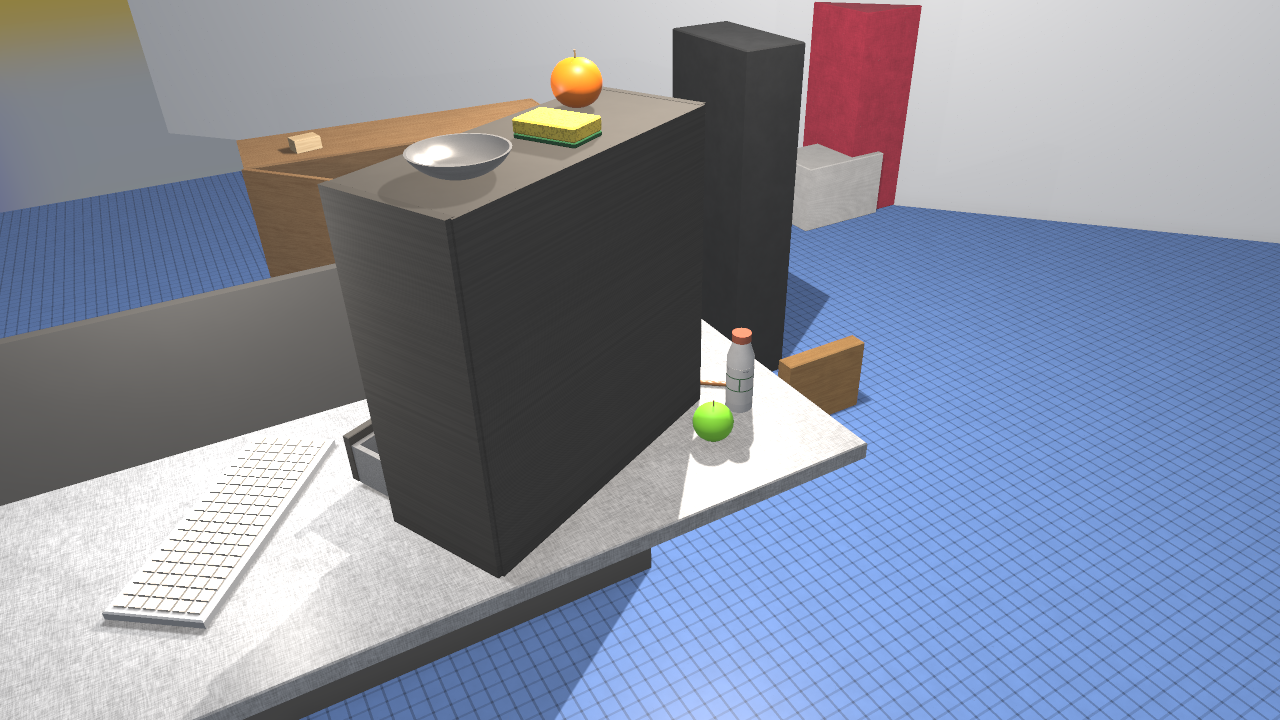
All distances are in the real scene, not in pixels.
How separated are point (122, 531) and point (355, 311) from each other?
0.501 m

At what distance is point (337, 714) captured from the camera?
1902mm

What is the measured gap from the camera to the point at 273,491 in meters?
1.200

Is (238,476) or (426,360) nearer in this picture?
(426,360)

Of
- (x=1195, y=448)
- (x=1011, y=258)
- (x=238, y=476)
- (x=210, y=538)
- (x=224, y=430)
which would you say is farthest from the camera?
(x=1011, y=258)

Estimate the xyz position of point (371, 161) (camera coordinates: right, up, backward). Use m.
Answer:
(-0.792, 0.585, -2.539)

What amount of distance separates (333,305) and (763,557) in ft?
4.319

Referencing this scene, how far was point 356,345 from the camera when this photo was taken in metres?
1.020

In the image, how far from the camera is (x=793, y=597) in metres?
2.162

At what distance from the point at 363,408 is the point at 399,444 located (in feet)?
1.207

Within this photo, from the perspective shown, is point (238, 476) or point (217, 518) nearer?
point (217, 518)

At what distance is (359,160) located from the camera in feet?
8.277

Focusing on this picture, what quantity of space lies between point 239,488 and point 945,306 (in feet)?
9.477

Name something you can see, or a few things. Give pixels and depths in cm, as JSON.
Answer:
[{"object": "bowl", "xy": [458, 154], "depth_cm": 97.1}, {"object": "sponge", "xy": [557, 127], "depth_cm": 100.1}]

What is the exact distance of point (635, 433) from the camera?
1253mm

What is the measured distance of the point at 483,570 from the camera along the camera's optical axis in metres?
1.086

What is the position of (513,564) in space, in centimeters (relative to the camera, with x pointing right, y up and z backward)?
(-15.9, -25.8, -108.6)

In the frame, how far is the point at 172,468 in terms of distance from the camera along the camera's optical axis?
4.189ft
